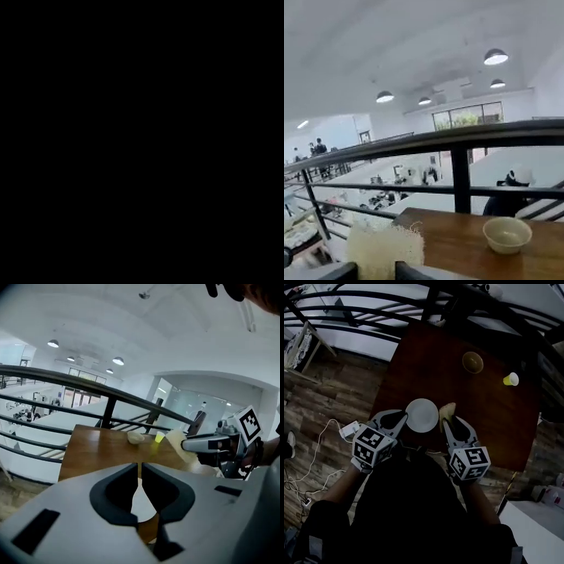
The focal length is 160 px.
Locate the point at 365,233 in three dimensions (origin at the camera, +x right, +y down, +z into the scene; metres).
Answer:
(-0.040, 0.068, 0.095)

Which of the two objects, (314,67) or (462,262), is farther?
(314,67)

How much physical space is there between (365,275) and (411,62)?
5747mm

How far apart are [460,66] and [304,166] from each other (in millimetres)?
5620

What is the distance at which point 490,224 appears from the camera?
382mm

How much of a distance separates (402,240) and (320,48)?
177.41 inches

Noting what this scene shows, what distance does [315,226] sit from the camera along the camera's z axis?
3.274ft

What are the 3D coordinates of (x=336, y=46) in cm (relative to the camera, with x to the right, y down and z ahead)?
(-191.4, -242.0, 338.2)

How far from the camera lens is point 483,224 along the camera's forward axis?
0.462m

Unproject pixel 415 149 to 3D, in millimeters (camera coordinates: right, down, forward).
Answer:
(-33, 38, 662)

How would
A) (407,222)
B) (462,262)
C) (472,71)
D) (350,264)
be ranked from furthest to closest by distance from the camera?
(472,71) → (407,222) → (462,262) → (350,264)

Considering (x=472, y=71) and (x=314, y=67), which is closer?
(x=314, y=67)

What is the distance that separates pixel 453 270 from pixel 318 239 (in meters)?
1.225

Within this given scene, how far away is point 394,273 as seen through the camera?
0.260 ft

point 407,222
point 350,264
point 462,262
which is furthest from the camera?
point 407,222

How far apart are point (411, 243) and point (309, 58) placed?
469.9 centimetres

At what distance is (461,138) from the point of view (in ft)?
1.904

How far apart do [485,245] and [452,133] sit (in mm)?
377

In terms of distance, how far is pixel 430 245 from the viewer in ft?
1.265

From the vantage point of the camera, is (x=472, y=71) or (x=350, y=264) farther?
(x=472, y=71)

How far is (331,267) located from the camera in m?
0.063

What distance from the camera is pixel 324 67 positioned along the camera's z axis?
378.8cm

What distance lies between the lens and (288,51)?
2.668 m
